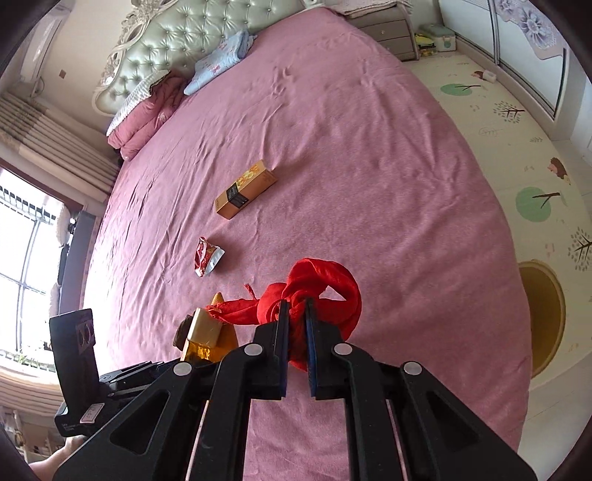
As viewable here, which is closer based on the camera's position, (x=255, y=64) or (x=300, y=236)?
(x=300, y=236)

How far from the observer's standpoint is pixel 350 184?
12.71 inches

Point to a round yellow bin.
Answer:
(543, 315)

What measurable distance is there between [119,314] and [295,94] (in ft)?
2.917

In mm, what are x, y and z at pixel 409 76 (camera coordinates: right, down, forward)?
(253, -379, 342)

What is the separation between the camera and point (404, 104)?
31.9 cm

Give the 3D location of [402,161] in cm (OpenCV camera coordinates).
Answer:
(16.0, -13.0, 29.4)

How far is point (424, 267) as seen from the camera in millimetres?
239

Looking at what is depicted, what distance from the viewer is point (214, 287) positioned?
0.394 metres

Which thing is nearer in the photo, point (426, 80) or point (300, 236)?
point (300, 236)

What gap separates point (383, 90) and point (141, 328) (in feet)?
2.666

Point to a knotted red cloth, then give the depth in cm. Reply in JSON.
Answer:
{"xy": [313, 292], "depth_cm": 12.9}

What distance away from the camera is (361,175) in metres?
0.319

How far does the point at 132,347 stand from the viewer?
19.56 inches

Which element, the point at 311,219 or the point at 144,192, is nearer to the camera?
the point at 311,219

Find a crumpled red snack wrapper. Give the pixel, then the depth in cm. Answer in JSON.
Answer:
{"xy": [206, 257], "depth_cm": 38.9}

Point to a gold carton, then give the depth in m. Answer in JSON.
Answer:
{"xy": [245, 189], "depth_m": 0.386}

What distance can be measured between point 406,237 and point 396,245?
1.6 cm

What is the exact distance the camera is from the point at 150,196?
0.735 meters

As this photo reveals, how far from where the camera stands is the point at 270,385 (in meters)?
0.064

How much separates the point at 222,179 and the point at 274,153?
14.5cm
